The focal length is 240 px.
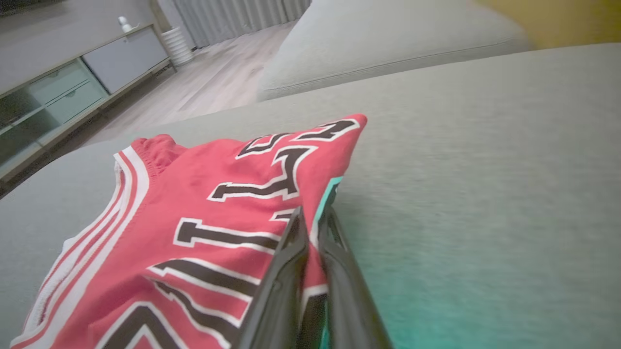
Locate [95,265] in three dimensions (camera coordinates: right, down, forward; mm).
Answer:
(-120, 40, 129)

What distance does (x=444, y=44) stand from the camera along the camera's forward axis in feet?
1.377

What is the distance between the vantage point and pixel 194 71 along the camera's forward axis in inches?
93.92

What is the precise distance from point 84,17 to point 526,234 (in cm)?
321.3

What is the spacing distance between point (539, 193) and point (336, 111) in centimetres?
18.0

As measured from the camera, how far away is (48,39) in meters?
1.720

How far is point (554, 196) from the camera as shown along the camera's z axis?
0.127 metres

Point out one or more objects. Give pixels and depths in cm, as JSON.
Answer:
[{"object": "low cabinet", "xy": [73, 82], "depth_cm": 164.2}, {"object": "red cloth", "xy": [204, 214], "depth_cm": 12.3}]

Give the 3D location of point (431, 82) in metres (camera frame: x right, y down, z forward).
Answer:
(0.127, -0.118, 0.250)

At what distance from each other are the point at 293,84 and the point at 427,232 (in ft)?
1.484

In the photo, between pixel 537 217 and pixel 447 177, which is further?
pixel 447 177

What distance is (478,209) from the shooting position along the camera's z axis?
13.3 cm

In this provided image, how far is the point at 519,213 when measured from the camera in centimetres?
12.6

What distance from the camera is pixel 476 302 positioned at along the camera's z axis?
0.105 metres

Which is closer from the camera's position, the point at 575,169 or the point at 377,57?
the point at 575,169

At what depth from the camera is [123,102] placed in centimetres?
230.4

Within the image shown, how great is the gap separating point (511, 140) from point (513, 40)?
0.397m

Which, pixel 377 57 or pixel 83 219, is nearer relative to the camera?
pixel 83 219
